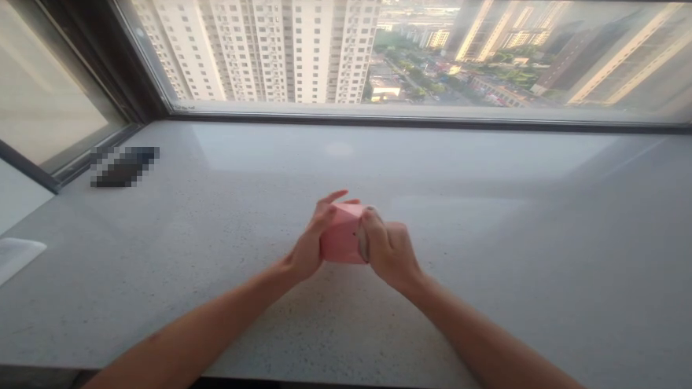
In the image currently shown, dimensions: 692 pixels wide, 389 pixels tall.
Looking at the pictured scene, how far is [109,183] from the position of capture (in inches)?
18.75

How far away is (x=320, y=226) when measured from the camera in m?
0.320

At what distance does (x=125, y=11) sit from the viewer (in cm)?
41.5

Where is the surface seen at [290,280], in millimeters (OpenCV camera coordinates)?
(-75, 144, 334)

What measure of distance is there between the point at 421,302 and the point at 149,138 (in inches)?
31.14

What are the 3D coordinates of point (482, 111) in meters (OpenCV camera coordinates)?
(0.466, -0.387, 0.872)

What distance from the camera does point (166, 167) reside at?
1.744 feet

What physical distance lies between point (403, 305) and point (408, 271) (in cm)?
11.1

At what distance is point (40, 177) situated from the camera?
40.1 cm

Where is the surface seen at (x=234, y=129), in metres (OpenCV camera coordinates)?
(-0.345, -0.265, 0.679)

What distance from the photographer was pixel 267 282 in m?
0.313

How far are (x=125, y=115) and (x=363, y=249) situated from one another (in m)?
0.832

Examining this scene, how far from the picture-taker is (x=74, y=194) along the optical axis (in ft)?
1.472

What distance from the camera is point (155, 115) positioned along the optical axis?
0.648m

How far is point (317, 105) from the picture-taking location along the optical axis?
75.2 cm
